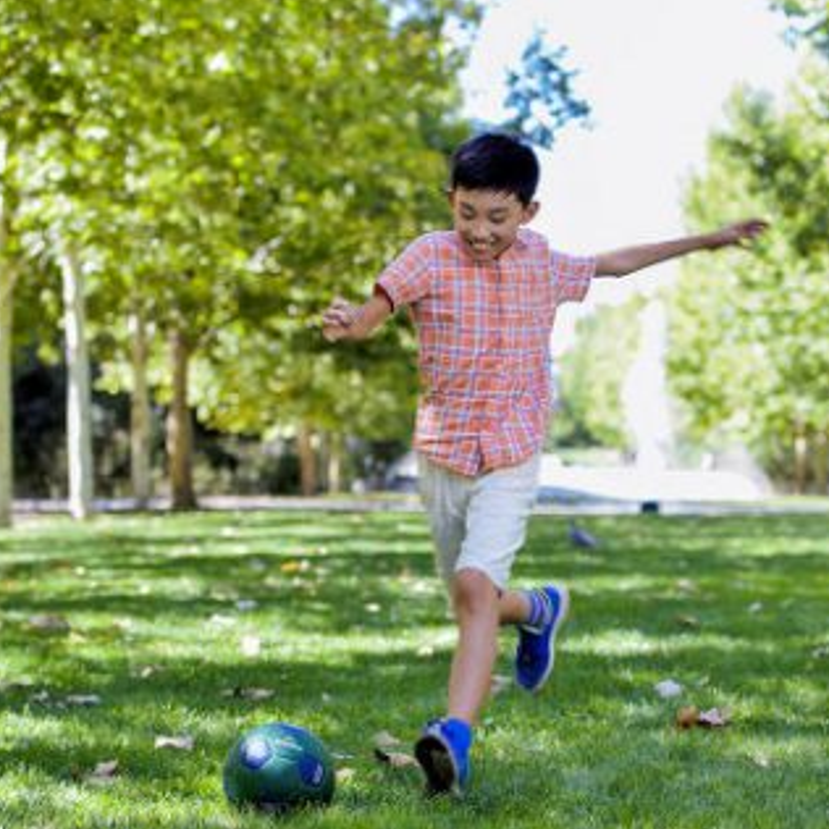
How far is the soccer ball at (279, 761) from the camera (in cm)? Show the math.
Edge pixels: (221, 773), (335, 774)
Real size ≈ 33.1 cm
Size in the image = √((335 − 221)² + (774 − 773)²) = 114 px
Focal length ≈ 1690 px
Depth = focal length × real size / size in the image = 1690 × 33.1 / 114 = 490.7 cm
